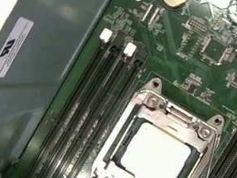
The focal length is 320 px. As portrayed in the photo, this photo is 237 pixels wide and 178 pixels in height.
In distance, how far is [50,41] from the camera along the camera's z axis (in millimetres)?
183

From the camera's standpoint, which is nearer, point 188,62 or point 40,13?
point 40,13

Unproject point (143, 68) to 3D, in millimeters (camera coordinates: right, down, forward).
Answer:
(19, -16, 246)

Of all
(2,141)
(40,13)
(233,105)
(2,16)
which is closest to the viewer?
(2,16)

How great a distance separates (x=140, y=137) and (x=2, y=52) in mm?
133

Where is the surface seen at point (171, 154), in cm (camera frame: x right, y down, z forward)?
(4.0, 4.9, 23.8)

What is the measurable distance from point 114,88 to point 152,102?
0.104 ft

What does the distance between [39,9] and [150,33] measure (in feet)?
0.38

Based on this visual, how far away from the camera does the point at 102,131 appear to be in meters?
0.25

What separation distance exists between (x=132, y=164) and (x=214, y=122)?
71 mm

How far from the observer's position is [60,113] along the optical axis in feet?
0.82

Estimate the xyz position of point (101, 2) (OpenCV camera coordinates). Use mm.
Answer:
(-13, -64, 233)

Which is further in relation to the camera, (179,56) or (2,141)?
(179,56)

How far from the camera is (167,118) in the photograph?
238 millimetres

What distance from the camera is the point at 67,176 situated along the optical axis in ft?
0.82

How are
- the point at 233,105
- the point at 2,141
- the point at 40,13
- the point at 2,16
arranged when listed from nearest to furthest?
the point at 2,16
the point at 40,13
the point at 2,141
the point at 233,105

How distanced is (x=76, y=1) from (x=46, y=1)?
38 millimetres

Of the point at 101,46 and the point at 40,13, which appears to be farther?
the point at 101,46

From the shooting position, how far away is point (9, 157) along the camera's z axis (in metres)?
0.25

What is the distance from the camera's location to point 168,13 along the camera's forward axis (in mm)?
243

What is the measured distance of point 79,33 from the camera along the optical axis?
0.742ft

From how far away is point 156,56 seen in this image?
0.24 metres

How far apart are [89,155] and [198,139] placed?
0.09 metres
